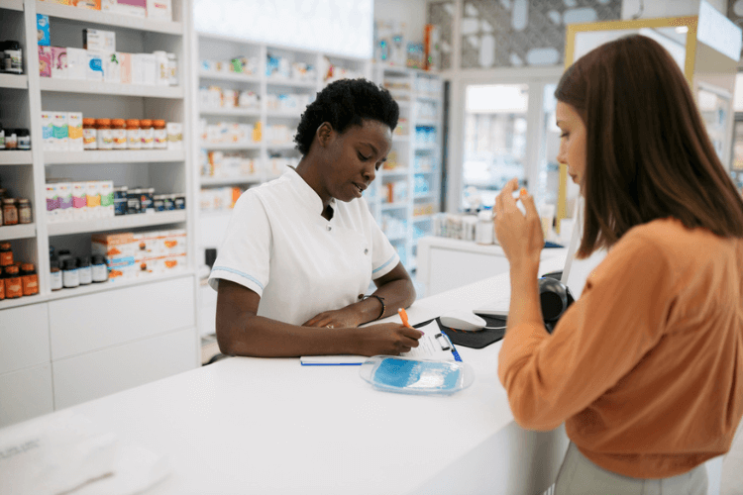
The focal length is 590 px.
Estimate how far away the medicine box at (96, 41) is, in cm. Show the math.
Opposite edges: (82, 38), (115, 42)
Actual size ≈ 16.6 cm
Size in the image = sqrt((115 - 82)^2 + (42 - 38)^2) = 33 px
Distance from the camera = focal length * actual size / size in the image = 590 * 16.6 / 33 = 296.8 cm
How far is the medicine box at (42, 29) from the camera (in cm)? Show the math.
Opposite edges: (42, 14), (44, 45)
Actual size ≈ 14.6 cm
Size in the image = sqrt((44 - 42)^2 + (45 - 14)^2) = 31 px
Distance from the camera = focal length * actual size / size in the image = 590 * 14.6 / 31 = 277.9 cm
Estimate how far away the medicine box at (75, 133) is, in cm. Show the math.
Opposite edges: (75, 112), (75, 150)
Actual size ≈ 18.8 cm
Size in the image = 150 - 112 = 38 px
Distance from the camera = focal length * actual size / size in the image = 590 * 18.8 / 38 = 291.9 cm
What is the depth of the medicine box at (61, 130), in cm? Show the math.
Opposite edges: (60, 112), (61, 150)
Actual size ≈ 18.5 cm
Size in the image = sqrt((61 - 60)^2 + (150 - 112)^2) = 38 px
Distance from the camera = focal length * actual size / size in the image = 590 * 18.5 / 38 = 287.2 cm
